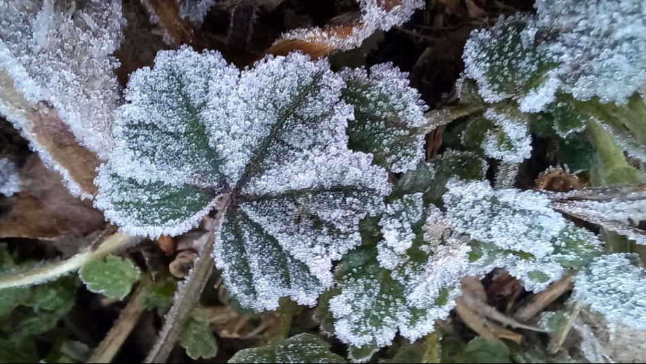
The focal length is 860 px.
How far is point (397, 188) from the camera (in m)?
0.133
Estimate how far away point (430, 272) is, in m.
0.131
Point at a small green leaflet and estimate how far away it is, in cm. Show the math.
Location: (110, 276)
Edge pixels: (78, 275), (139, 277)
Size in the image = √((139 - 78)² + (277 - 275)²) = 61 px
Actual size ≈ 1.0 cm
Depth = focal length × actual size / size in the image = 860 × 1.0 / 61 = 14.1 cm
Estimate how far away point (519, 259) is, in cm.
13.0
